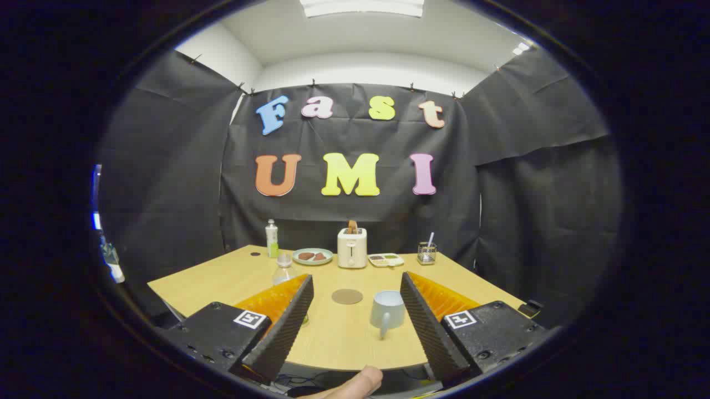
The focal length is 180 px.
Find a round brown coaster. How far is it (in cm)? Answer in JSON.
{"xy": [347, 296], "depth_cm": 45.1}
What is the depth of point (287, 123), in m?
1.040
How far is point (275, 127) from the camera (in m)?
1.027
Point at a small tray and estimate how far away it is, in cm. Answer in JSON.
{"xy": [386, 259], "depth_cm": 80.6}
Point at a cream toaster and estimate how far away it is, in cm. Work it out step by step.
Location: (352, 247)
Endpoints: (336, 244), (366, 244)
Span in the image = 366 - 336 = 30 px
Physical span ~ 12.5 cm
Distance from the camera = focal length * physical span / span in the image = 180 * 12.5 / 30 = 75.0 cm
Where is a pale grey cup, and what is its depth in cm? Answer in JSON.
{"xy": [387, 311], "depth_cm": 28.8}
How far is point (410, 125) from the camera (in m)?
1.091
